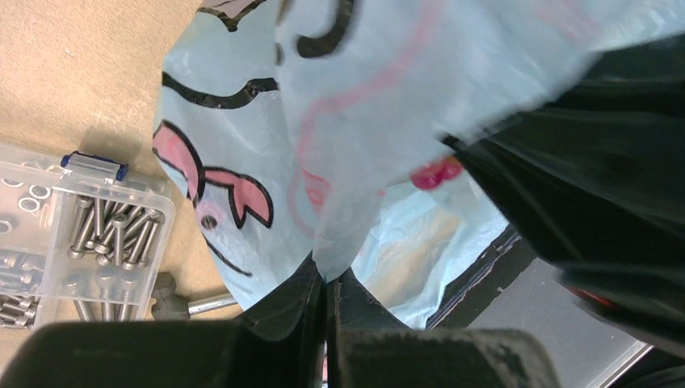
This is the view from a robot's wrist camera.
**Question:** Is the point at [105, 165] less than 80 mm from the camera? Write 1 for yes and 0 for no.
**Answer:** 0

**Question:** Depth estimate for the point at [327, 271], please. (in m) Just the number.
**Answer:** 0.111

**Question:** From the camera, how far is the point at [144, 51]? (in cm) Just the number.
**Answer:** 17.9

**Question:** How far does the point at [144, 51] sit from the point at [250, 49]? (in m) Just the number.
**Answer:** 0.093

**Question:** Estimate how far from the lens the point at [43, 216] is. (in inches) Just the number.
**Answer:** 7.6

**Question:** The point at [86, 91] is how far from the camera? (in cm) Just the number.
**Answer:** 17.9

